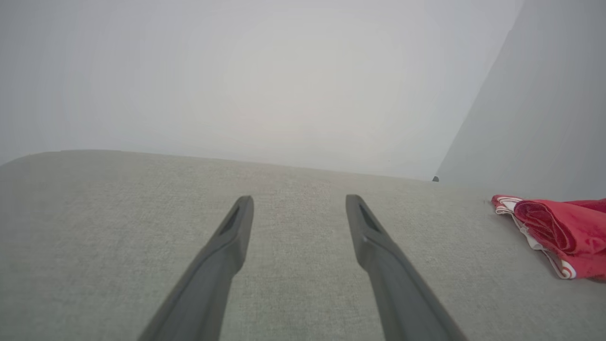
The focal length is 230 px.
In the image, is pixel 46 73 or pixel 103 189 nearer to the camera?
pixel 103 189

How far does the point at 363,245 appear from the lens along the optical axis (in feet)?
0.257

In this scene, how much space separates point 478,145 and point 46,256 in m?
0.876

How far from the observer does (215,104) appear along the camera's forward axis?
50.3 centimetres

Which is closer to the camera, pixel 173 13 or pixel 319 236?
pixel 319 236

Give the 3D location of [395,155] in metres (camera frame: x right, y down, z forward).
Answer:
(0.258, -0.024, 0.637)

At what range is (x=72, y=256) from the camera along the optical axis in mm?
184

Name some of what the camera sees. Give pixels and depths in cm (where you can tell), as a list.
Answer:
- pale wall (284, 71): 48.2 cm
- shirt (558, 228)

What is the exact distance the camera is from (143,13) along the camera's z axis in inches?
15.44

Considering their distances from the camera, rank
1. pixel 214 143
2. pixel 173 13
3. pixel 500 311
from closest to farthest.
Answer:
pixel 500 311
pixel 173 13
pixel 214 143

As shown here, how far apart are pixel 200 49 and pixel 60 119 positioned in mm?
343

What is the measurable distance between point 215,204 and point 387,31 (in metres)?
0.463

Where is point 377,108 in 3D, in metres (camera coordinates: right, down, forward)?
(0.181, -0.134, 0.555)

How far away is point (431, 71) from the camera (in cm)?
52.4

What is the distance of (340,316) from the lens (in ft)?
0.572

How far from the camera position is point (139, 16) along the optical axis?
0.395 m

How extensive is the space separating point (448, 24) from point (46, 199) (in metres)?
0.715

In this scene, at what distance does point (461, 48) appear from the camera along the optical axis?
0.505m
